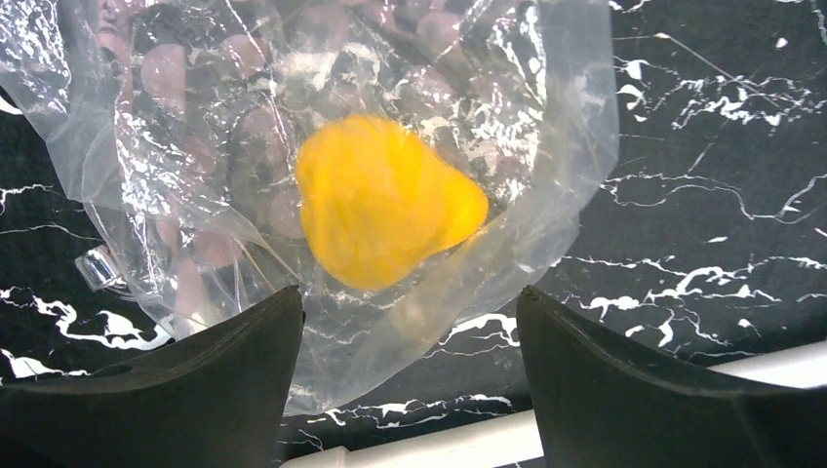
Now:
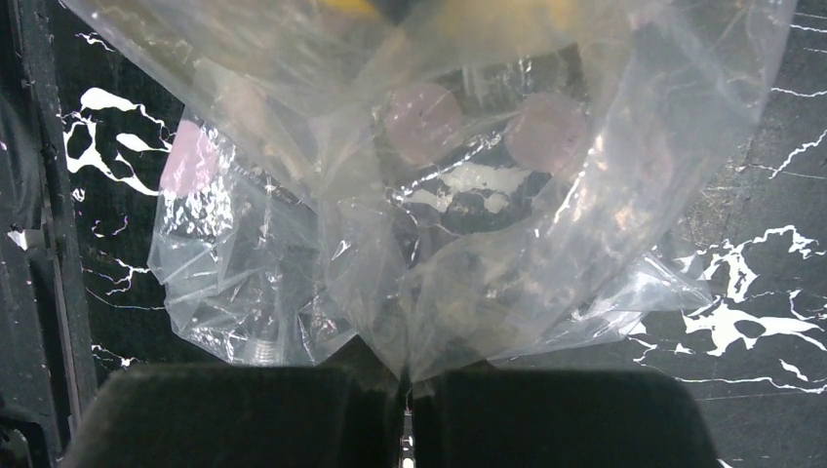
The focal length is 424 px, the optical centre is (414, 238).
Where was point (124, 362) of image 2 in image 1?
[3, 294]
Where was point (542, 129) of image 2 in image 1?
[342, 23]
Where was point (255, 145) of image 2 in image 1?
[118, 57]
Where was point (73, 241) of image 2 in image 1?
out of view
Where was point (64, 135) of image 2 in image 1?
out of view
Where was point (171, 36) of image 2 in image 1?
out of view
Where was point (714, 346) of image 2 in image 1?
[488, 168]
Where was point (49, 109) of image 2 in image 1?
out of view
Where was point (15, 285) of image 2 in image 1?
out of view
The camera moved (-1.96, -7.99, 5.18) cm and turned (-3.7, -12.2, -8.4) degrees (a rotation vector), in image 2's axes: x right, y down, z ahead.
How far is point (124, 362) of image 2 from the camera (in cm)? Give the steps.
In image 1: (3, 294)
Lens distortion: small
Corrected for the turn = (3, 294) rotated by (3.7, 12.2, 8.4) degrees = (149, 215)
Shift in y = 215 − 362 = -147 px
Pixels from centre = 215 − 238 = -23 px
Depth = (focal length × move down − pixels from centre × move ahead) ÷ shift = (424 × (-7.99) − (-23) × 5.18) ÷ (-147) = (-3387.76 − (-119.14)) ÷ (-147) = -3268.62 ÷ (-147) = 22.2 cm
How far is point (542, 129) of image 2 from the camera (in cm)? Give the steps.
In image 1: (342, 23)
Lens distortion: small
Corrected for the turn = (342, 23) rotated by (3.7, 12.2, 8.4) degrees = (467, -13)
Shift in y = -13 − 129 = -142 px
Pixels from centre = -13 − 238 = -251 px
Depth = (focal length × move down − pixels from centre × move ahead) ÷ shift = (424 × (-7.99) − (-251) × 5.18) ÷ (-142) = (-3387.76 − (-1300.18)) ÷ (-142) = -2087.58 ÷ (-142) = 14.7 cm
